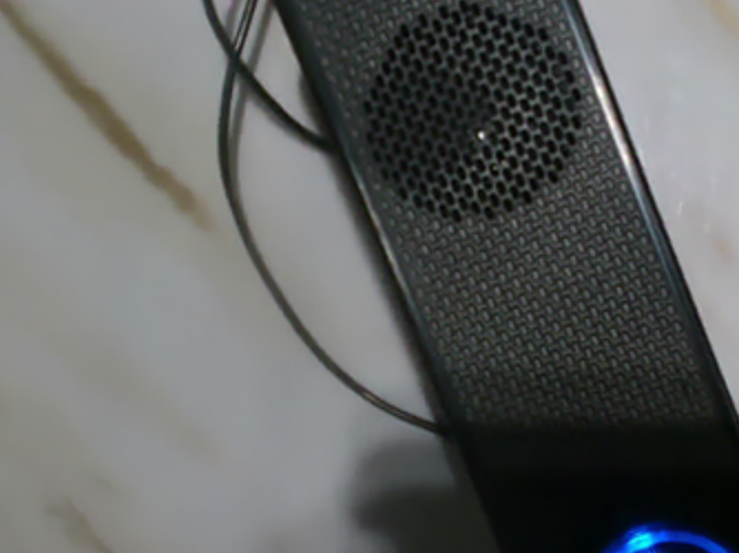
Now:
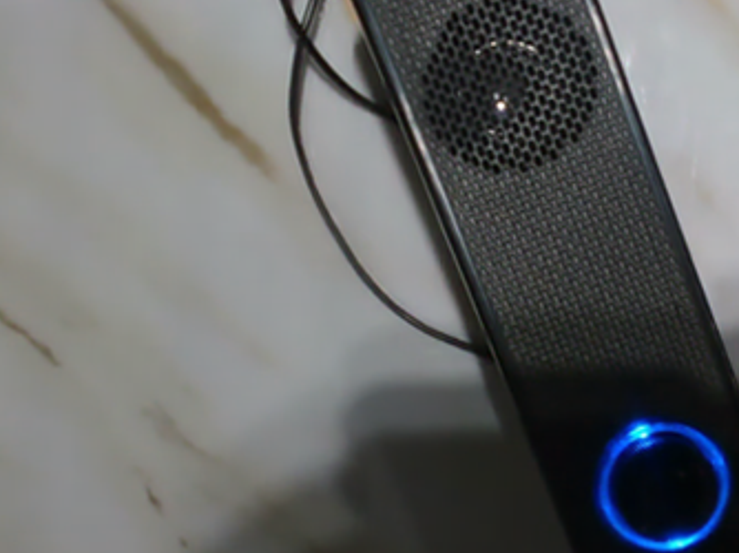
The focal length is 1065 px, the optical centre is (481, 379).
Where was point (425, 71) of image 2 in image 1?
[368, 97]
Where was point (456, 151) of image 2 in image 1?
[407, 194]
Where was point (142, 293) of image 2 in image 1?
[50, 366]
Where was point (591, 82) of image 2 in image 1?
[574, 109]
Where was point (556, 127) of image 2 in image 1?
[530, 163]
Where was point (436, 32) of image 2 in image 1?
[382, 49]
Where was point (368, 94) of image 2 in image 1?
[314, 127]
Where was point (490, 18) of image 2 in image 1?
[447, 32]
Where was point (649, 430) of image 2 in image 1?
[651, 540]
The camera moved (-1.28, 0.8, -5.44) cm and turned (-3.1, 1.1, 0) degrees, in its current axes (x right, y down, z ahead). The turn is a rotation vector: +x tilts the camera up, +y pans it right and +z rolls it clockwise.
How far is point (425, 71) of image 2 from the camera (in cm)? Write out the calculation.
Match in image 1: (368, 97)
Lens distortion: small
With the camera's turn undone = (368, 97) rotated by (3.1, -1.1, 0) degrees = (345, 34)
Shift in x = 345 - 425 = -80 px
Pixels from centre = 345 - 481 = -136 px
Depth = (focal length * move right - pixels from centre * move ahead) / shift = (1065 * (-1.28) - (-136) * (-5.44)) / (-80) = (-1363.2 - 739.84) / (-80) = -2103.04 / (-80) = 26.3 cm
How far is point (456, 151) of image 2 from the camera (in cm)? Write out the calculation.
Match in image 1: (407, 194)
Lens distortion: small
With the camera's turn undone = (407, 194) rotated by (3.1, -1.1, 0) degrees = (385, 134)
Shift in x = 385 - 456 = -71 px
Pixels from centre = 385 - 481 = -96 px
Depth = (focal length * move right - pixels from centre * move ahead) / shift = (1065 * (-1.28) - (-96) * (-5.44)) / (-71) = (-1363.2 - 522.24) / (-71) = -1885.44 / (-71) = 26.6 cm
